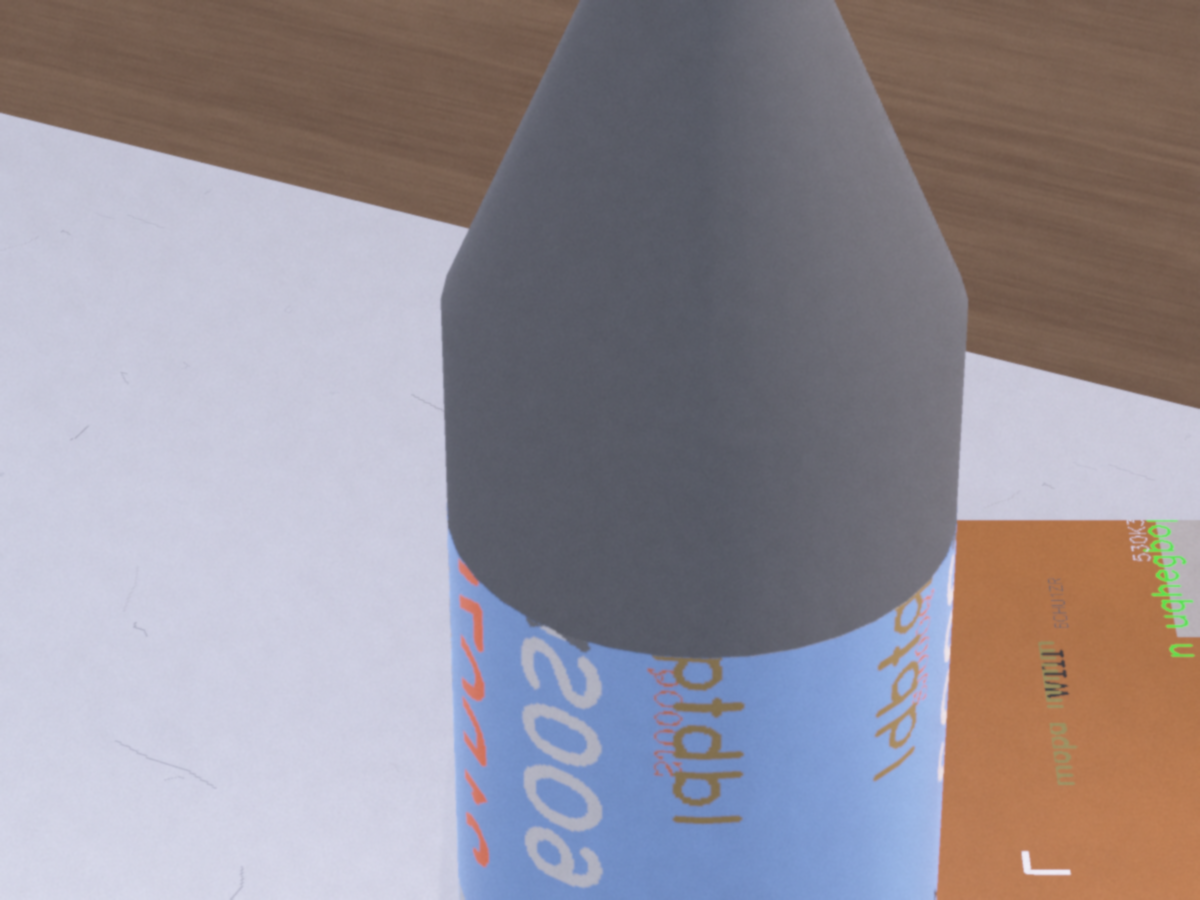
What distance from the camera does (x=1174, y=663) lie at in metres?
0.798

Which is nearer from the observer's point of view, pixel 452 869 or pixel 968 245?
pixel 452 869

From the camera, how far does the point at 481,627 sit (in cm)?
58.6

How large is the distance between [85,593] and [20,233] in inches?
5.87

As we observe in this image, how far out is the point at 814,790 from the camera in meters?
0.585

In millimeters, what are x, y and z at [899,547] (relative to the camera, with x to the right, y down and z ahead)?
(43, 14, 570)

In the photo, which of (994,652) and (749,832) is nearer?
(749,832)

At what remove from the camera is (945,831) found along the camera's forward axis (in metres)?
0.755

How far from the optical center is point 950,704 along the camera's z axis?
0.788 m

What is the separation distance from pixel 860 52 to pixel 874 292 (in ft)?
2.320

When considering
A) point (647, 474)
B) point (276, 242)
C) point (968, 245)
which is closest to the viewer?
point (647, 474)

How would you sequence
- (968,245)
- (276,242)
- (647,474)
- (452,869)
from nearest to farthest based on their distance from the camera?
(647,474) < (452,869) < (276,242) < (968,245)

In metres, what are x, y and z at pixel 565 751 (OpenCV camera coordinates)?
(-0.005, 0.044, 0.583)

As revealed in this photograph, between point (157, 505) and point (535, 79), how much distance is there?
0.475 metres

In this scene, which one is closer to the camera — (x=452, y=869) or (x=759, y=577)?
(x=759, y=577)

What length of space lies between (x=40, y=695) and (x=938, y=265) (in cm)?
29.8

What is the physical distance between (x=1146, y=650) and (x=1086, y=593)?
0.022 meters

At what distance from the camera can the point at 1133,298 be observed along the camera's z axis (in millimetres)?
1252

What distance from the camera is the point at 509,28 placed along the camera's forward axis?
130.5 cm

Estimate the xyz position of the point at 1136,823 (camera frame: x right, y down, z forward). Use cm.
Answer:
(10.1, 7.0, 75.7)

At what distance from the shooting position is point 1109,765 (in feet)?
2.531

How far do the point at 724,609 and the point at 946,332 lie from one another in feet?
0.164

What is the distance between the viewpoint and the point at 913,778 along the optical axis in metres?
0.600
